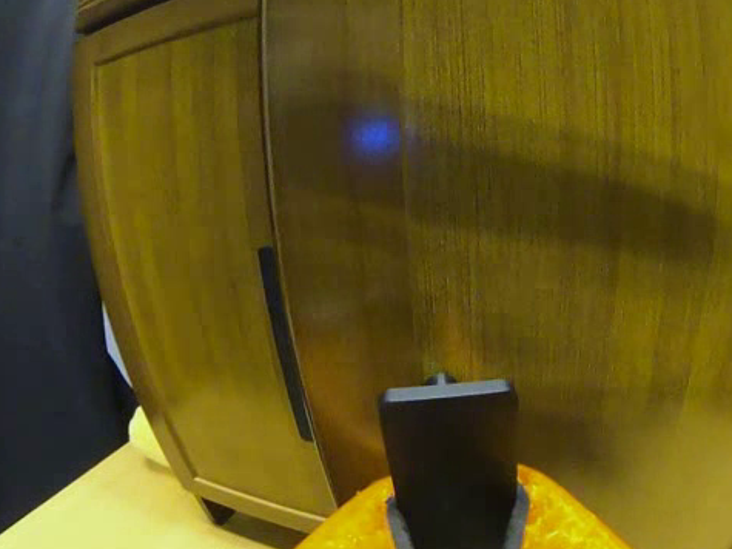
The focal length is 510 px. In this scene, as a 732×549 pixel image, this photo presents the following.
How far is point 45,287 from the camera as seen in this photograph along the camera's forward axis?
26.40 inches

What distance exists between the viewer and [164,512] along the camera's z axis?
1.753ft

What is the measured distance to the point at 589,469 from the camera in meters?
0.168

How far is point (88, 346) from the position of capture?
722 mm

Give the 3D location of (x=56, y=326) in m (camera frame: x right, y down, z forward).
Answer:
(-0.520, 0.096, 0.696)

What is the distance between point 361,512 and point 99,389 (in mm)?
808

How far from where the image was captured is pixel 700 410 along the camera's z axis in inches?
5.92

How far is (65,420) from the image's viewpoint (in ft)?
2.478

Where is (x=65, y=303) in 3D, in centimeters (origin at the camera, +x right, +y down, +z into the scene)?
(-49.0, 5.3, 68.8)

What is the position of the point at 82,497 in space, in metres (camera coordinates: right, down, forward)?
(-0.430, 0.356, 0.558)

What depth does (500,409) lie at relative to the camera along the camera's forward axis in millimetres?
107

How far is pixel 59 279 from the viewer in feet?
2.206

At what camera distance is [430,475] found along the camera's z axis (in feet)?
0.357
